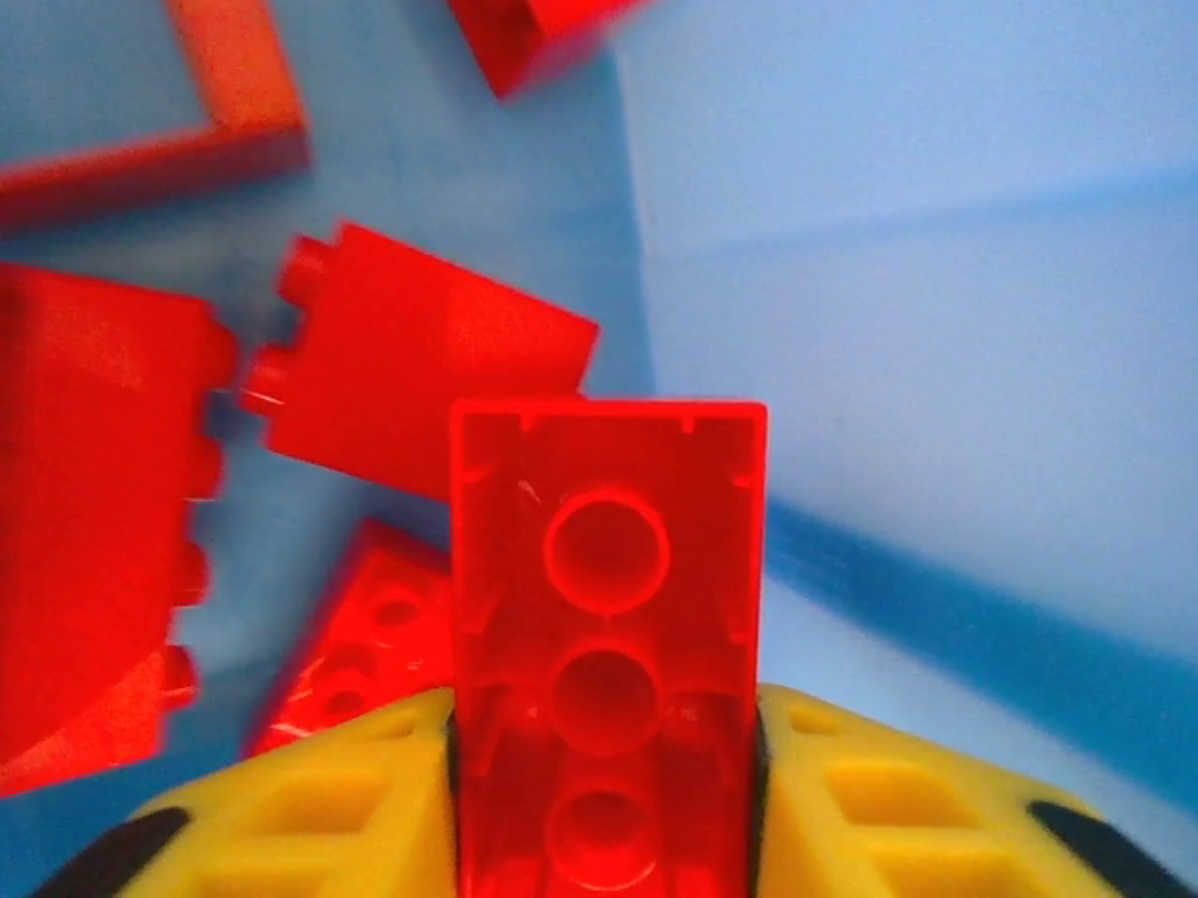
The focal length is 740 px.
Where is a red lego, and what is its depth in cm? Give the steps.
Pixel: (609, 515)
Edges: (455, 649), (755, 649)
Span in the image = 755 - 455 = 300 px
Physical span ≈ 3.2 cm
Distance = focal length · physical span / span in the image = 740 · 3.2 / 300 = 7.9 cm
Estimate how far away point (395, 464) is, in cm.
10.0
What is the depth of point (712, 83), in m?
0.110
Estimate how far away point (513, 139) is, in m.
0.127
